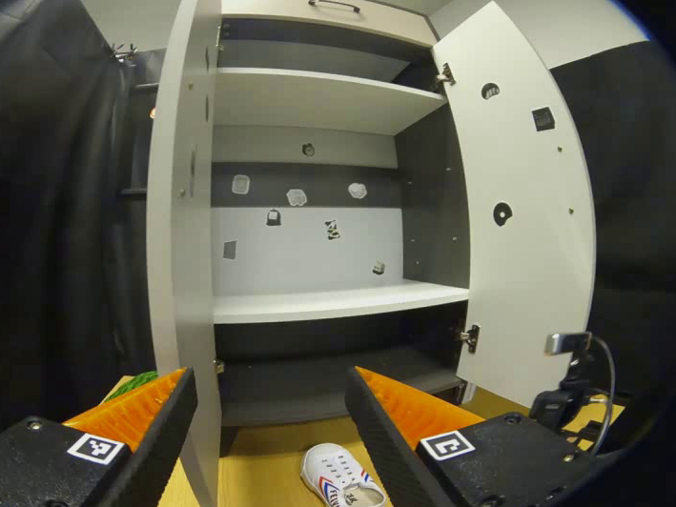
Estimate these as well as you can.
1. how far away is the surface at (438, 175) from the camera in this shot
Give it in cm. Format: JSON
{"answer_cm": 65.4}
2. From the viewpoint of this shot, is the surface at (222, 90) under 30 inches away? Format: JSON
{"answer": true}
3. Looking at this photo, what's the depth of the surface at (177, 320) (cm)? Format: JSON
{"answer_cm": 15.3}
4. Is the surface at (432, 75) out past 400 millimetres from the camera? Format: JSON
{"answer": true}
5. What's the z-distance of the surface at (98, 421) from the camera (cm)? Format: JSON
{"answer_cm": 6.9}
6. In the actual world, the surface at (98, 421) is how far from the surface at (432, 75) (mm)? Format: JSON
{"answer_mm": 825}
